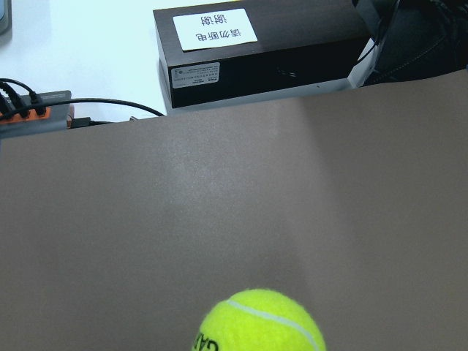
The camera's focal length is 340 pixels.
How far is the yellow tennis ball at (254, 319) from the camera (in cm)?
15.7
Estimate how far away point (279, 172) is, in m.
0.253
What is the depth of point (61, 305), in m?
0.202
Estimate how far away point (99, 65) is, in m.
0.406
